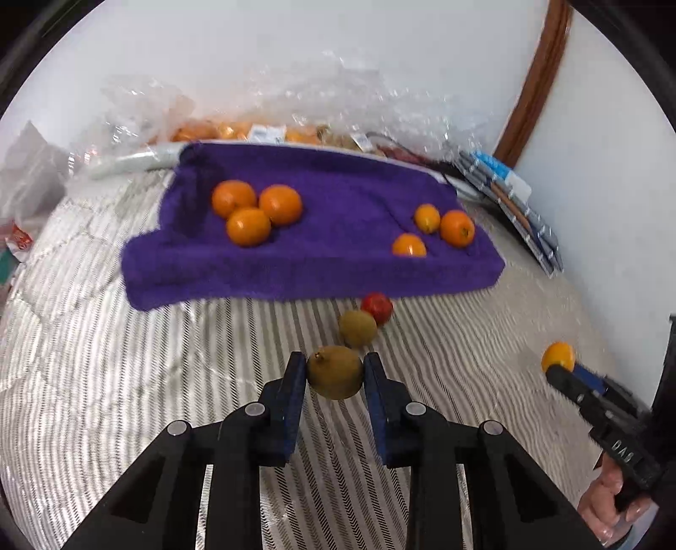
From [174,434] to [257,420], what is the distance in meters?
0.029

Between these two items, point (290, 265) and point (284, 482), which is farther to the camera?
point (290, 265)

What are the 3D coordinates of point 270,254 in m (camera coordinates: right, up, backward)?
(-0.041, 0.025, -0.165)

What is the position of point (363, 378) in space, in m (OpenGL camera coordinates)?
(0.013, -0.038, -0.110)

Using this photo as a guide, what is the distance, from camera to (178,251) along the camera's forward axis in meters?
0.145

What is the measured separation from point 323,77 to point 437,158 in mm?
254

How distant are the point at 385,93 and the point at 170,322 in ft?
1.654

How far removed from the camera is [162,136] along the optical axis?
0.234m

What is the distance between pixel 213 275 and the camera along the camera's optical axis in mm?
160

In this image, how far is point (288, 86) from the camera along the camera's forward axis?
0.343 metres

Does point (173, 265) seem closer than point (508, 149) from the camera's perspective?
Yes

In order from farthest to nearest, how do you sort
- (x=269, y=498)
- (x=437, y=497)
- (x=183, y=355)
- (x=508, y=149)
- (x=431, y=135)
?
(x=508, y=149) → (x=431, y=135) → (x=183, y=355) → (x=269, y=498) → (x=437, y=497)

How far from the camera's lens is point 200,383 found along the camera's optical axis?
5.31 inches

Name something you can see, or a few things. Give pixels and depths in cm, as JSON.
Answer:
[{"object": "deep purple towel", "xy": [321, 262], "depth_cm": 17.6}, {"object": "green-brown kiwi", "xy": [358, 327], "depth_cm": 16.9}, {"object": "bedcover", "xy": [126, 402], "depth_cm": 11.0}, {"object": "red fruit", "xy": [377, 307], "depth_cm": 18.5}]

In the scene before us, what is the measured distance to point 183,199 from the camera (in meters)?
0.186

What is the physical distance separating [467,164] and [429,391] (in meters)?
0.427

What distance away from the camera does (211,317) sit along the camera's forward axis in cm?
16.6

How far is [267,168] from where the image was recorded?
0.959ft
